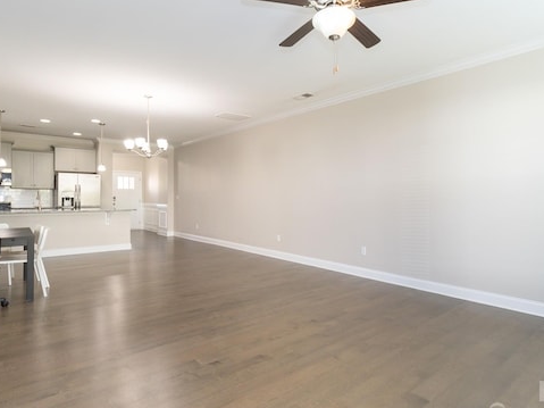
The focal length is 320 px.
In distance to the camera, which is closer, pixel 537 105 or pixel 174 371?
pixel 174 371

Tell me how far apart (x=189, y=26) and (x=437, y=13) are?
2.30 metres

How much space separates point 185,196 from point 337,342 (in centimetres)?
763

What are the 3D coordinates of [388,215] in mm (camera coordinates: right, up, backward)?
(1707, -166, -4545)

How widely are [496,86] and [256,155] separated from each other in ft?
15.0

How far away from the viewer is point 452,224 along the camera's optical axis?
3916mm

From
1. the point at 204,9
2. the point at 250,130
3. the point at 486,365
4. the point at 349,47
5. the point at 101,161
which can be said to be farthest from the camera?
the point at 101,161

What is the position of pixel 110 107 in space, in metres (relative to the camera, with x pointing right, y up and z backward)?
(-2.83, 1.71, -5.91)

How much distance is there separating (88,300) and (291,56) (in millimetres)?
3740

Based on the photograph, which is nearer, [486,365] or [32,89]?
[486,365]

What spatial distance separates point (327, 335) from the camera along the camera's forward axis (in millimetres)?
2894

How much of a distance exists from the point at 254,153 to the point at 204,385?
213 inches

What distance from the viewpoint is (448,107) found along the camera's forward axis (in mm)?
3941

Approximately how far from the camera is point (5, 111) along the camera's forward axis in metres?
6.36

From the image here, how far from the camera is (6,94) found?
5307mm

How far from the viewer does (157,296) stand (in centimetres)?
412

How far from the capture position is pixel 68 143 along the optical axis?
9.00 metres

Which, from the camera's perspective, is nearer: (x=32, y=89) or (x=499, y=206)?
(x=499, y=206)

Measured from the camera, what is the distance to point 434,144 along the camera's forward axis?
4.06 m

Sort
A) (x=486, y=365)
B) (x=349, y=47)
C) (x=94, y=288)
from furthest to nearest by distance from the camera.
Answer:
(x=94, y=288) > (x=349, y=47) > (x=486, y=365)

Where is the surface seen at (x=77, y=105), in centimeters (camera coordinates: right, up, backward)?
(-332, 170, -580)

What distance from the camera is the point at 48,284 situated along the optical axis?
4.42 metres

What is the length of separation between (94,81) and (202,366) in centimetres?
412
